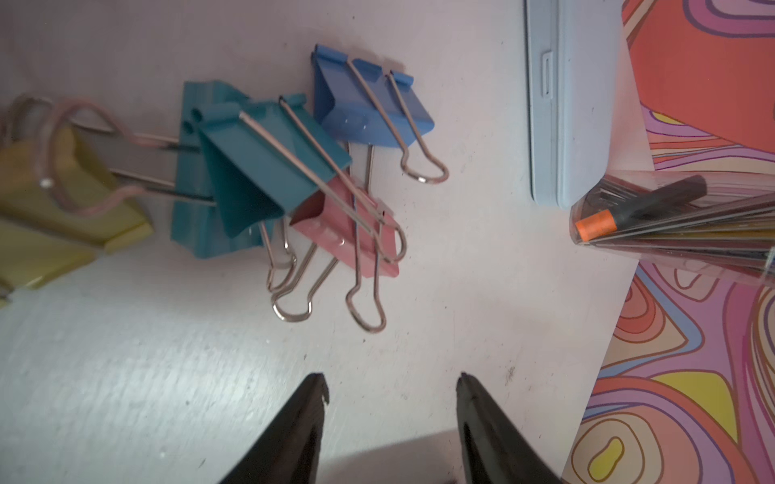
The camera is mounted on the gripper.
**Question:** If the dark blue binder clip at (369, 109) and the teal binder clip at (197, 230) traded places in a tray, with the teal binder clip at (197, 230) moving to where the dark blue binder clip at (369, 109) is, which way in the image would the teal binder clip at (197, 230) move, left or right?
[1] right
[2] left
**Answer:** [1]

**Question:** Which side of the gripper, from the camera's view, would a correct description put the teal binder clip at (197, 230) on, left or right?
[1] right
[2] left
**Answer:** [2]

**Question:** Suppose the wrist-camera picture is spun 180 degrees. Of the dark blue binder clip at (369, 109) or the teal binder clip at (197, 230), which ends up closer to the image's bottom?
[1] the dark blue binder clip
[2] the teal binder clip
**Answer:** [1]

